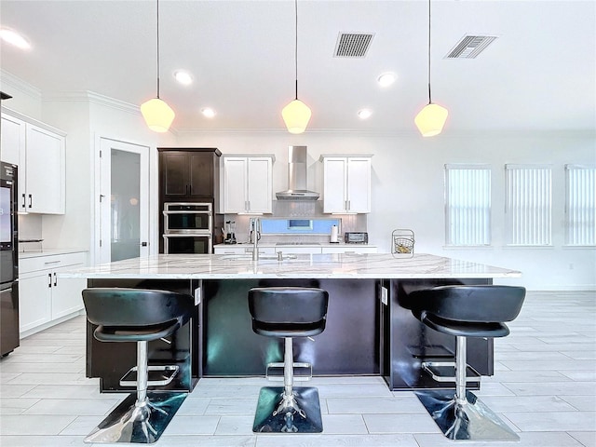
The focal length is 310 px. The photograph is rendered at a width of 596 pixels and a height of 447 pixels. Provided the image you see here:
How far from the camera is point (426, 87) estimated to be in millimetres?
3820

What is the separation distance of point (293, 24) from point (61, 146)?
11.3ft

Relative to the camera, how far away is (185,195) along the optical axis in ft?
16.1

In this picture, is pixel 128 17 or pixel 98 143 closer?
pixel 128 17

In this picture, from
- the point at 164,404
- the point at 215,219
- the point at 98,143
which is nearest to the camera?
the point at 164,404

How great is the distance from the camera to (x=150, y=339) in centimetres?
167

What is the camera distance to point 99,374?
7.23 ft

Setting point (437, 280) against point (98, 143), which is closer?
point (437, 280)

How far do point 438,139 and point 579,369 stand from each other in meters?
4.15

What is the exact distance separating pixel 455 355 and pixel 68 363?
3142 mm

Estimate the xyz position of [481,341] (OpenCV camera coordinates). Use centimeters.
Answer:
(138, 89, 231)

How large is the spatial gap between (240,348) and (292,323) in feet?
2.71

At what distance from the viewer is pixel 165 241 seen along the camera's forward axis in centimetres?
483

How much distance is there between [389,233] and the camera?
18.7 ft

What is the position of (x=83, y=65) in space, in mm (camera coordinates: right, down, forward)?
(-2367, -1740, 3389)

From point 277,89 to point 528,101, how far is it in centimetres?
350

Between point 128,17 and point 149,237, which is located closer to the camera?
point 128,17

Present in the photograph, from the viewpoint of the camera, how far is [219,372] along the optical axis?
7.84ft

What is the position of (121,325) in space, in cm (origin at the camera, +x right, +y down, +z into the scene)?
(-96, 56, 167)

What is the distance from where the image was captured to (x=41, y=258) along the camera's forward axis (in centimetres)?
332

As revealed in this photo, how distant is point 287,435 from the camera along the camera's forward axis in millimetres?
1760

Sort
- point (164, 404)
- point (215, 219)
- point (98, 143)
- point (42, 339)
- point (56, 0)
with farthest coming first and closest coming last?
point (215, 219) → point (98, 143) → point (42, 339) → point (56, 0) → point (164, 404)

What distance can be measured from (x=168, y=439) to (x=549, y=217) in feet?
22.5
